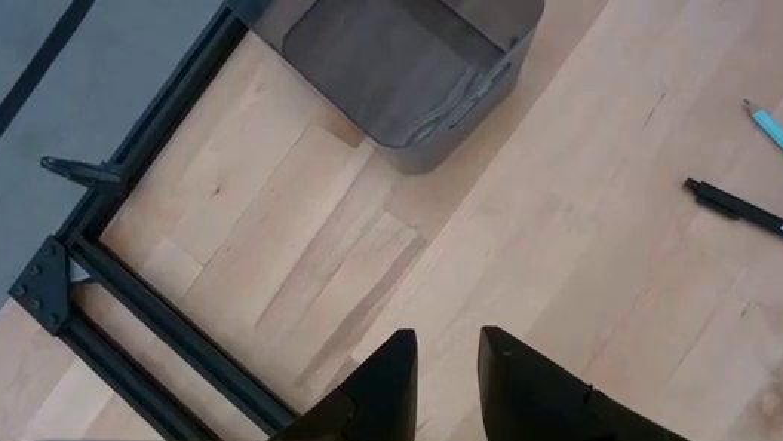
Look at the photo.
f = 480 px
Someone wants to drag the pencil at pixel (764, 119) to the grey bin at pixel (411, 61). Do they drag it right or left in the picture?
Options: left | right
Answer: left
If the pencil at pixel (764, 119) marks the destination, how far should the black frame rail at pixel (42, 290) travel left/right, up/down and forward/back as the camera sees it?
Options: right 54.0 centimeters / up 12.0 centimeters / back 5.8 centimeters | right 54.0 centimeters / down 12.0 centimeters / back 5.8 centimeters | left 54.0 centimeters / up 12.0 centimeters / back 5.8 centimeters | left 54.0 centimeters / down 12.0 centimeters / back 5.8 centimeters
Answer: right 54.0 centimeters / up 12.0 centimeters / back 5.8 centimeters
in the frame, does the grey bin at pixel (411, 61) sit left or right of the black pen at pixel (714, 198)?
Options: right | left
Answer: left
Direction in the image for moving the black pen at pixel (714, 198) to the pencil at pixel (764, 119)? Answer up or down.
Options: down | up
Answer: up
